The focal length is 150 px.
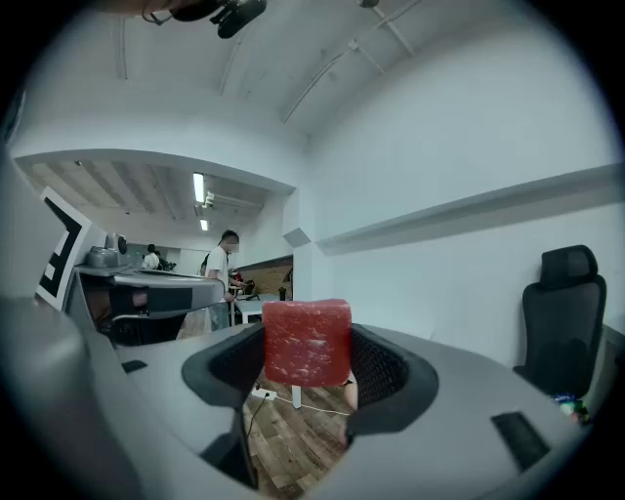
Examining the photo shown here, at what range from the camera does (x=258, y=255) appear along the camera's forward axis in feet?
10.825

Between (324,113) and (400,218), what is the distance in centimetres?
182.0

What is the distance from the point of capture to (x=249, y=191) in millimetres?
3372

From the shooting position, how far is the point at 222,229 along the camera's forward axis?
5.540 m

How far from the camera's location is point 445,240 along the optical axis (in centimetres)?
73.9

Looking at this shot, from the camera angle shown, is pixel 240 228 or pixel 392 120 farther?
pixel 240 228

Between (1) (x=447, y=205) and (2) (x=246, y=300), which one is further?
(2) (x=246, y=300)

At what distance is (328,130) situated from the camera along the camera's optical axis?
5.067 feet

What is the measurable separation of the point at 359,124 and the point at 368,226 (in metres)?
1.047

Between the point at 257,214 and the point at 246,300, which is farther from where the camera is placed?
the point at 257,214

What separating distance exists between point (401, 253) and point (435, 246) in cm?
23.7

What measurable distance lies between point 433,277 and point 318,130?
217.6 centimetres

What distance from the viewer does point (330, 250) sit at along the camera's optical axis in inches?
62.80

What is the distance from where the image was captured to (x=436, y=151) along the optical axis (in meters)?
0.648

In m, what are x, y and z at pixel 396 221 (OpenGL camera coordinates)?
(0.594, 0.202, -0.948)

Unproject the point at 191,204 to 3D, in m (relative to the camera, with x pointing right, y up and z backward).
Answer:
(-3.850, 1.447, -3.840)

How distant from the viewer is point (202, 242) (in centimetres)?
505.6

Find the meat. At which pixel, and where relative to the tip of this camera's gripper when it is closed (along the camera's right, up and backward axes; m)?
(307, 342), offset (0.003, -0.013, 0.011)
